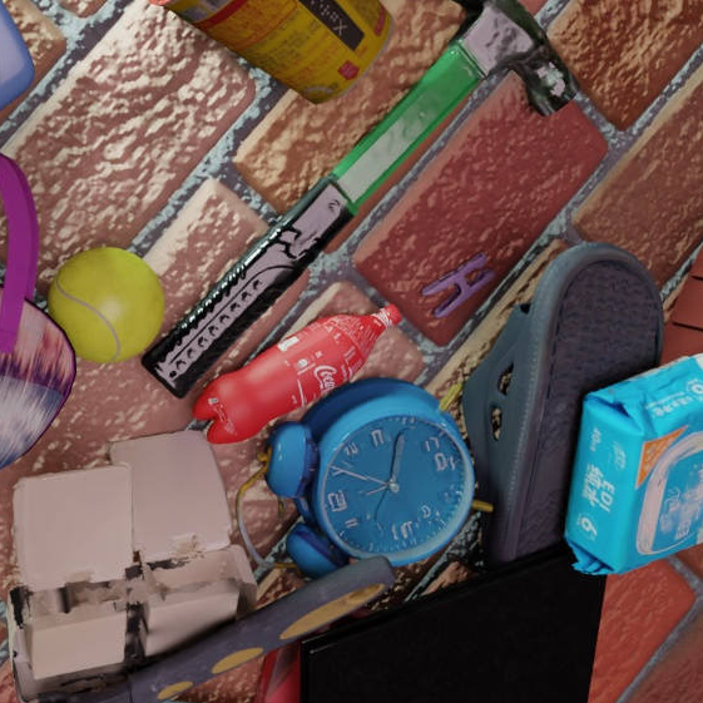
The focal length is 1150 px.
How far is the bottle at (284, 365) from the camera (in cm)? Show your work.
Edges: (204, 432), (402, 317)
Real size ≈ 14.0 cm
Size in pixels = √((402 − 204)² + (432 − 317)²) = 229 px
Depth = focal length × real size / size in pixels = 1150 × 14.0 / 229 = 70.3 cm
